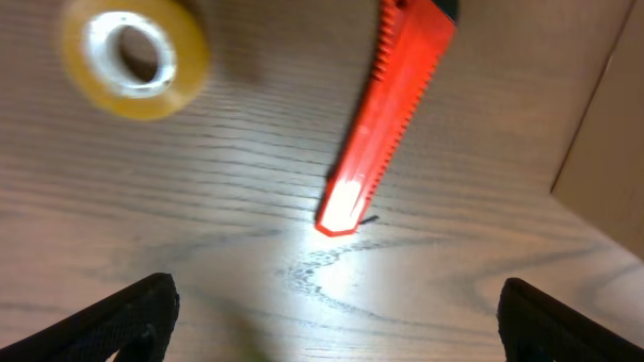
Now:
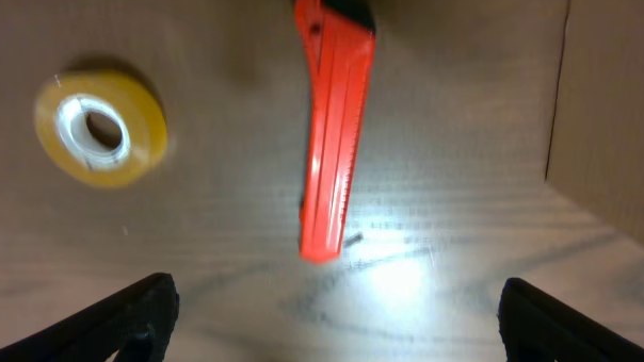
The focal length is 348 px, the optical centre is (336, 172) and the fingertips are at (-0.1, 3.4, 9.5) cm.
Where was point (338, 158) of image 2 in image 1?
[384, 139]
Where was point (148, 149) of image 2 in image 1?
[181, 89]
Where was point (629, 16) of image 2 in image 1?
out of view
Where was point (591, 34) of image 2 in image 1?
[635, 71]
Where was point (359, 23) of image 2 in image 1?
[442, 10]
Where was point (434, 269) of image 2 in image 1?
[433, 259]
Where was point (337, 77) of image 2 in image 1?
[410, 56]
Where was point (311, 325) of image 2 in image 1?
[303, 296]
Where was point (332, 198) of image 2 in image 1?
[365, 176]
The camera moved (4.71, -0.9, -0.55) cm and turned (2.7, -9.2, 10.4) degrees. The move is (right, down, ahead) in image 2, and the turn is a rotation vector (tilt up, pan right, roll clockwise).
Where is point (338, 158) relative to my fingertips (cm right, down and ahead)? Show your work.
Match in image 1: (384, 139)
Lens distortion: small
Corrected for the turn = (384, 139) rotated by (-2.7, 9.2, -10.4) degrees = (437, 141)
Disparity in x = 437 - 338 = 99 px
Pixels from centre = 437 - 336 = 101 px
Depth = (focal length * move right - pixels from centre * move ahead) / disparity = (348 * 4.71 - 101 * (-0.55)) / 99 = (1639.08 - (-55.55)) / 99 = 1694.63 / 99 = 17.1 cm
Right of the camera = (x - centre x) * depth / focal length = (338 - 336) * 17.1 / 348 = 0.1 cm
Down from the camera = (y - centre y) * depth / focal length = (158 - 172) * 17.1 / 348 = -0.7 cm
From the fingertips = (right, down, depth) - fingertips = (0.1, -0.7, 17.1) - (-0.1, 3.4, 9.5) = (0.2, -4.1, 7.6) cm
Would closing now pinch that exact spot? no
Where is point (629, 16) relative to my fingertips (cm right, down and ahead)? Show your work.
Match in image 1: out of view, so can't triangulate
Estimated depth ~ 12.5 cm
Right of the camera ~ 10.7 cm
Down from the camera ~ -5.7 cm
From the fingertips = (right, down, depth) - fingertips = (10.7, -5.7, 12.5) - (-0.1, 3.4, 9.5) = (10.8, -9.1, 3.0) cm
Would closing now pinch that exact spot? no
